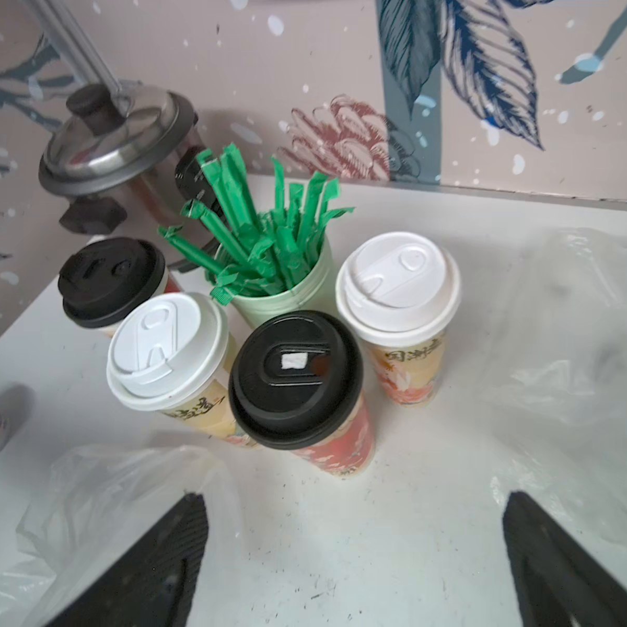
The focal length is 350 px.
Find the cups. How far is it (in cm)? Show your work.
Position in the image: (295, 373)
Endpoints: (230, 405), (362, 386)
Apparent size = sqrt((362 - 230)^2 + (405 - 386)^2) = 133 px
Physical size: about 8.6 cm
Depth = focal length * physical size / apparent size = 350 * 8.6 / 133 = 22.6 cm
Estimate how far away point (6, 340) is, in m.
0.545
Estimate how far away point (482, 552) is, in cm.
30.0
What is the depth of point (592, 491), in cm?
30.5
